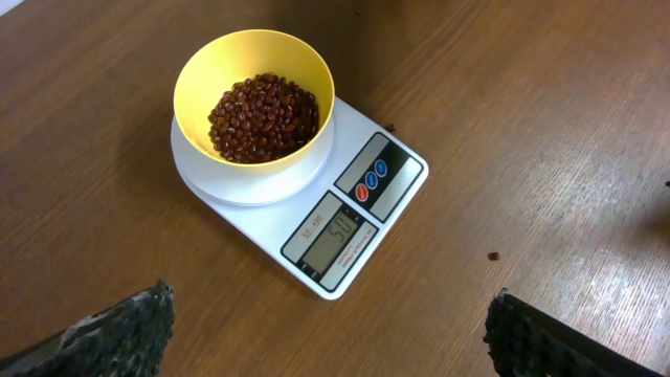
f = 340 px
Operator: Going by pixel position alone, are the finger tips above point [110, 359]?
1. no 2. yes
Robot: 2
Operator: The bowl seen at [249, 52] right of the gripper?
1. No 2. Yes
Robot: 1
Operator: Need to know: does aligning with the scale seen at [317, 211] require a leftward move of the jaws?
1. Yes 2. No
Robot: 1
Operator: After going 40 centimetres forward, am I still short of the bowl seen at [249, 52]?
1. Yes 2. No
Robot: 2
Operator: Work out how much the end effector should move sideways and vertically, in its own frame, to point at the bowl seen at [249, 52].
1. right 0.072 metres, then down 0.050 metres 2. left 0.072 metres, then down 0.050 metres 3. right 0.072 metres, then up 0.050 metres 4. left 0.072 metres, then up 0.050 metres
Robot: 4
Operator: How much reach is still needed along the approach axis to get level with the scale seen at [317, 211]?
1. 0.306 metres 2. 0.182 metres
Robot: 2
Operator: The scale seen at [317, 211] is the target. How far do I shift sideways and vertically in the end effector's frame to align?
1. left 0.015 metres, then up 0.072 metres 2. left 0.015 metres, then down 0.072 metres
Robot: 2
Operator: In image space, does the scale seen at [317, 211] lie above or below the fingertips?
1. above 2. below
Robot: 1
